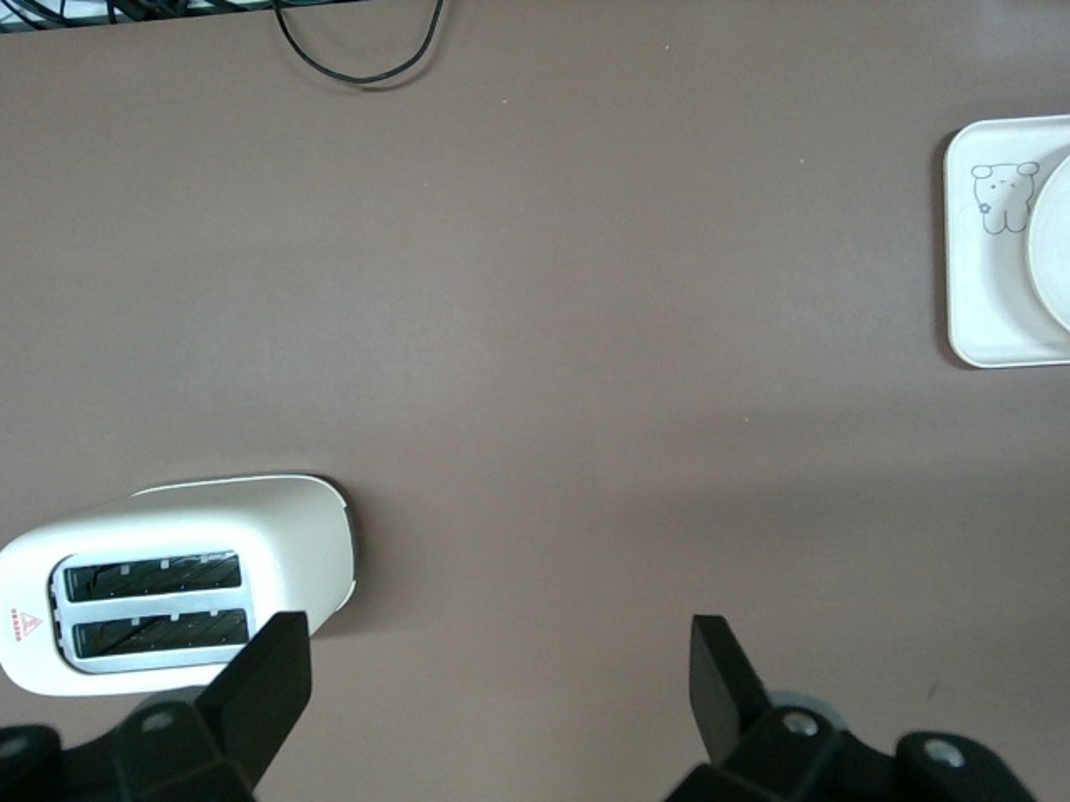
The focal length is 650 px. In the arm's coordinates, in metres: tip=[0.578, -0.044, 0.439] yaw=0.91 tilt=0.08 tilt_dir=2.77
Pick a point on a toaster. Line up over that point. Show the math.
Toaster: pixel (136, 593)
Where the gripper would land: (541, 469)
Error right in the image ≈ -0.307 m
Error up in the image ≈ -0.076 m
Image right, in the arm's axes = (cos(yaw), sin(yaw)) = (cos(0.91), sin(0.91)) = (0.614, 0.790)
Image up, in the arm's axes = (-sin(yaw), cos(yaw)) = (-0.790, 0.614)
Move = error right * image right + error up * image up = -0.307 * (0.614, 0.790) + (-0.076) * (-0.790, 0.614) = (-0.128, -0.289) m
Goal = tip + move = (0.578, -0.044) + (-0.128, -0.289) = (0.450, -0.333) m
Distance to move = sqrt((-0.128)^2 + (-0.289)^2) = 0.316 m
Lined up before the move (within 0.02 m)? 0.316 >= 0.02, so no
